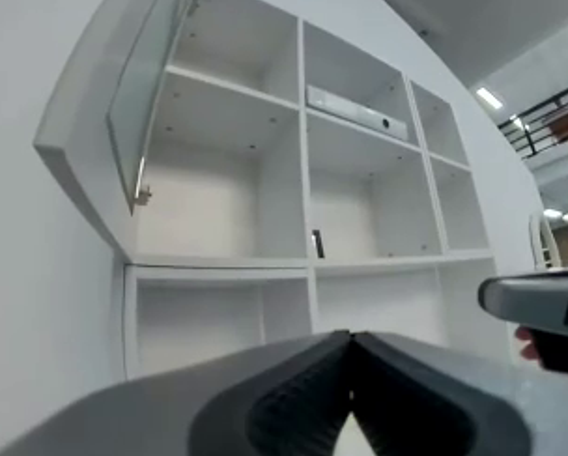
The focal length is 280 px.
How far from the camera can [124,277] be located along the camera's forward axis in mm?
360

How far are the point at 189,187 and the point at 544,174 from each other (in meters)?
4.84

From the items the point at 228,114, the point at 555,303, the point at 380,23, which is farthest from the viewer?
the point at 380,23

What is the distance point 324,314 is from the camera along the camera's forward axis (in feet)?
2.41

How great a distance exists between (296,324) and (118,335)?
0.28 meters

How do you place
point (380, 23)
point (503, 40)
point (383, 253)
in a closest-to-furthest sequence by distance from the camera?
point (383, 253) < point (380, 23) < point (503, 40)

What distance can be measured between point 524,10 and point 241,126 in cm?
606.4

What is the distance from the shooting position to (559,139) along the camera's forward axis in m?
3.06

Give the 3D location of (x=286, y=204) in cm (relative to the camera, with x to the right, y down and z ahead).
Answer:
(0.5, -4.6, 56.2)

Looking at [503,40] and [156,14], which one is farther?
[503,40]

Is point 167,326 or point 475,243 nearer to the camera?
point 167,326

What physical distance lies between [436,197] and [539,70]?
21.065 ft

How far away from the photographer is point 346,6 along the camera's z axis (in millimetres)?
1227

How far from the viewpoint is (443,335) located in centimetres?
89.7

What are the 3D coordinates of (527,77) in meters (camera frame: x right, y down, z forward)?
(5.000, -3.147, 3.966)

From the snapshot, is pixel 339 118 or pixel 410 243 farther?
pixel 410 243

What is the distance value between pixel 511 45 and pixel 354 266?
5.97 m

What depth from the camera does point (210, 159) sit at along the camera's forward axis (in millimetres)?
686

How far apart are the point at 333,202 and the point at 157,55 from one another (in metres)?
0.61

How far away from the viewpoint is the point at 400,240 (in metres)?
0.78

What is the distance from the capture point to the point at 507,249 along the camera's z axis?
1308mm

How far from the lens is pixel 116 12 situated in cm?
12.5

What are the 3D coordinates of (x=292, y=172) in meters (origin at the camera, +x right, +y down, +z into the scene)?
(0.014, -0.107, 0.549)
